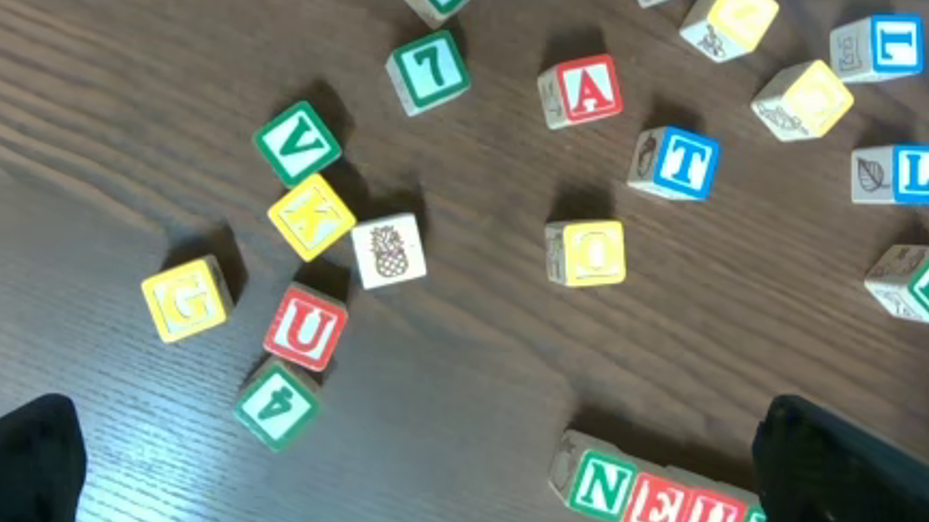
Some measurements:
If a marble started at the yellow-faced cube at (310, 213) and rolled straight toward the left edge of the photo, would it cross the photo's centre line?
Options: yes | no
no
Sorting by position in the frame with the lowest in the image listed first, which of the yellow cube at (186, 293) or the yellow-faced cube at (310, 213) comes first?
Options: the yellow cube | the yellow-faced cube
the yellow cube
